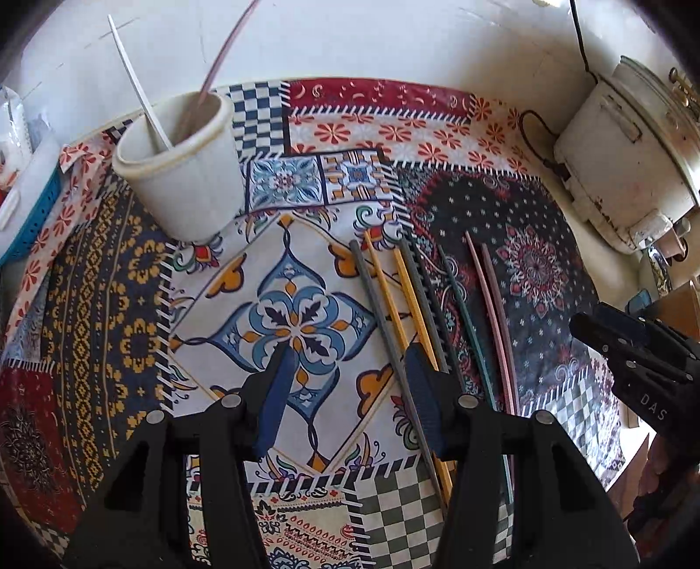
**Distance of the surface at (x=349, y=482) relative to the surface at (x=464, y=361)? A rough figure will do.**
about 12 cm

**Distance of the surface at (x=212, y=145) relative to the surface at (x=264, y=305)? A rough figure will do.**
about 11 cm

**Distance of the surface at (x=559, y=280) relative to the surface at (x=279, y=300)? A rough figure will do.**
about 28 cm

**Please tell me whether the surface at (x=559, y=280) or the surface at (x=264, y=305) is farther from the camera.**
the surface at (x=559, y=280)

